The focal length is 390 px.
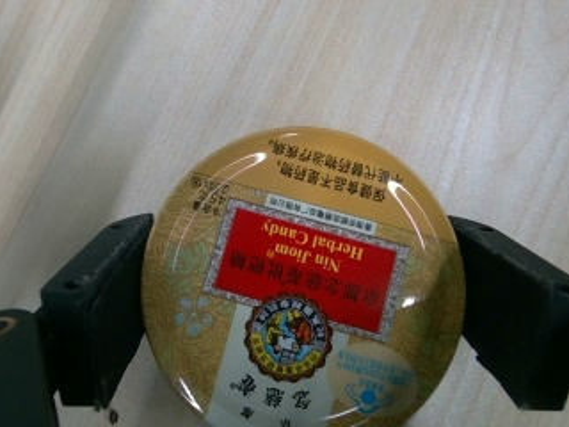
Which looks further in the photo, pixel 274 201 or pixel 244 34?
pixel 244 34

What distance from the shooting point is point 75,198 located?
0.105 m

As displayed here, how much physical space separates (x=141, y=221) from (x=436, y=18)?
105 mm

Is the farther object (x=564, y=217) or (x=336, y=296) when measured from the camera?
(x=564, y=217)

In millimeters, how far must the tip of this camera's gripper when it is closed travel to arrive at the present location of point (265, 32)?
61

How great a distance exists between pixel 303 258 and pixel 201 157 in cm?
4.8

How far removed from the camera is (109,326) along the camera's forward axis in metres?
0.067

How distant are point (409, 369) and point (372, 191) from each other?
0.115 feet

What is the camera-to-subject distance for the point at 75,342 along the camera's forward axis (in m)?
0.062

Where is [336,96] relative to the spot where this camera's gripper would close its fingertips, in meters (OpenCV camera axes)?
(0.012, -0.041, 0.001)

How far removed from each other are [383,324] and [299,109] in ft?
0.209

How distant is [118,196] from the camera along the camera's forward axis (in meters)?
0.106

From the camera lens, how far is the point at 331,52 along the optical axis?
11.5 centimetres

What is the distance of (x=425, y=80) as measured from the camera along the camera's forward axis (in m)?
0.116

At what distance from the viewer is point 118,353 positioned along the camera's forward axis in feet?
0.232

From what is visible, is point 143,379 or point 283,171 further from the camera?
point 143,379

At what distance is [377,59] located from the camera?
0.381 ft

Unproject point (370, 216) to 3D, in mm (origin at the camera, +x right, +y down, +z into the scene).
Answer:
(16, 1, 74)

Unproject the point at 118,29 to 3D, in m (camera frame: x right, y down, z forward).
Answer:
(-0.050, -0.055, 0.112)

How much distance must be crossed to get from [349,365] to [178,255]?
42 millimetres

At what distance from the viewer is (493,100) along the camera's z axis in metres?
0.117

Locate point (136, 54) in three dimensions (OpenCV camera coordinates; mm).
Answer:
(-44, -47, 111)

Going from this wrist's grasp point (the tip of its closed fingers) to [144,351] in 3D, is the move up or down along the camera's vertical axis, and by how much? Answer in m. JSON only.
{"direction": "down", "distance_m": 0.031}

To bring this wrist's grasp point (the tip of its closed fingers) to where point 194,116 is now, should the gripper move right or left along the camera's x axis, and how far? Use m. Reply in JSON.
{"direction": "left", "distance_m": 0.029}

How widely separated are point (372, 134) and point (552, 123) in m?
0.053
